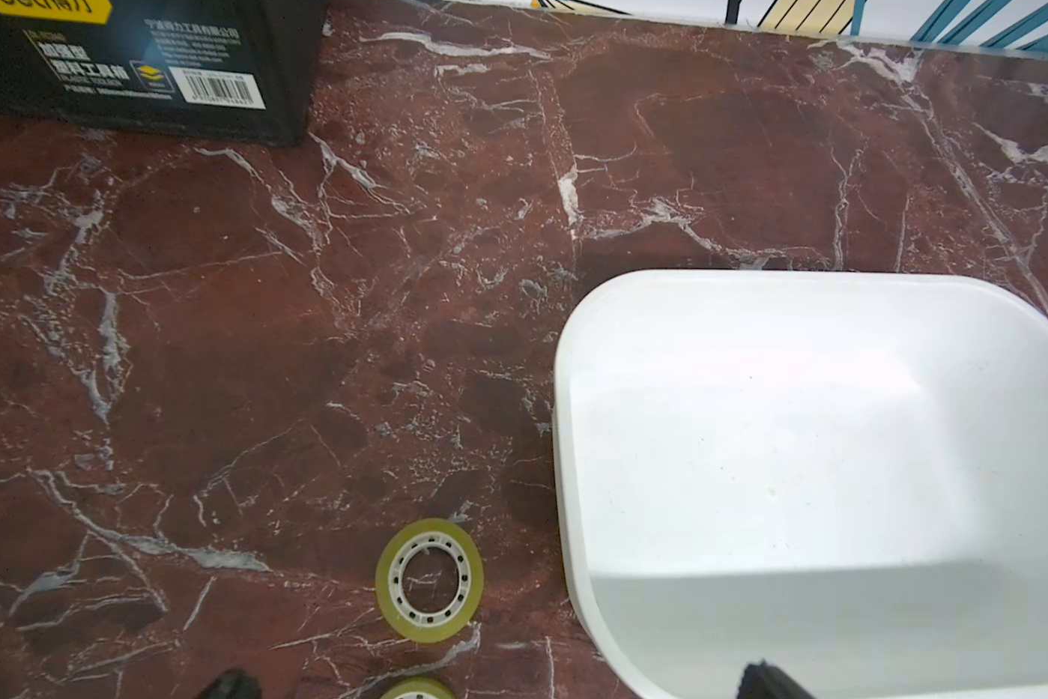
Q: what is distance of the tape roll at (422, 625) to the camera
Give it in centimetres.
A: 21.0 cm
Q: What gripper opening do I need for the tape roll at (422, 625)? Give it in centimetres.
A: 4.5 cm
